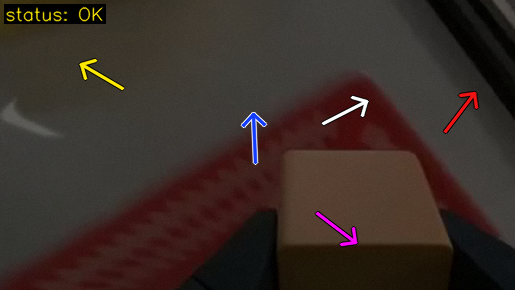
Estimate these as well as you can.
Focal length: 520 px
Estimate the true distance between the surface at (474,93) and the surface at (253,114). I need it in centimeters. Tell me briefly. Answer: distance from the surface at (474,93) to the surface at (253,114) is roughly 11 cm
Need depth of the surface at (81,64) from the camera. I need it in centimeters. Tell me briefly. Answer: The surface at (81,64) lies at roughly 27 cm from the camera.
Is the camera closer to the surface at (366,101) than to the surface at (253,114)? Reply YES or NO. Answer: YES
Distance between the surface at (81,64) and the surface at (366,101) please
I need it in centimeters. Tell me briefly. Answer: Measured in 3D, the distance from the surface at (81,64) to the surface at (366,101) is 15 cm.
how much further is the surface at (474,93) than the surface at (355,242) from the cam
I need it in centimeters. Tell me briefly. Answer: The surface at (474,93) sits deeper in the scene than the surface at (355,242), by 17 cm.
